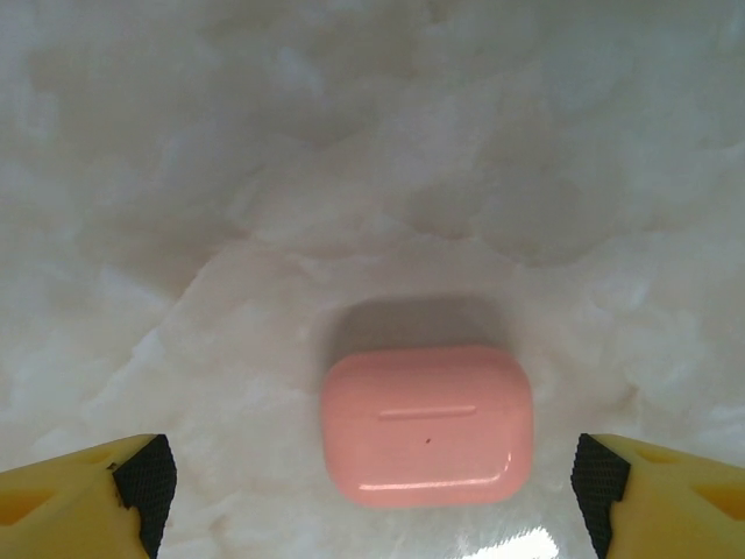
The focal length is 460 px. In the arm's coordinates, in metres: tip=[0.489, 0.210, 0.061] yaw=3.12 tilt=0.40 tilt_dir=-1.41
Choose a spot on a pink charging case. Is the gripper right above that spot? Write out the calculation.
Pink charging case: pixel (427, 427)
Going straight down, the gripper lands at: (383, 411)
Gap right in the picture ≈ 0.012 m
Gap up in the picture ≈ -0.005 m
Picture right, in the arm's axes = (cos(yaw), sin(yaw)) = (cos(3.12), sin(3.12)) = (-1.000, 0.022)
Picture up, in the arm's axes = (-sin(yaw), cos(yaw)) = (-0.022, -1.000)
Move = gap right · picture right + gap up · picture up = 0.012 · (-1.000, 0.022) + (-0.005) · (-0.022, -1.000) = (-0.012, 0.005) m
New position = tip + move = (0.489, 0.210) + (-0.012, 0.005) = (0.477, 0.215) m
Distance to move = √((-0.012)² + 0.005²) = 0.013 m
Lined up (within 0.02 m)? 0.013 < 0.02, so yes
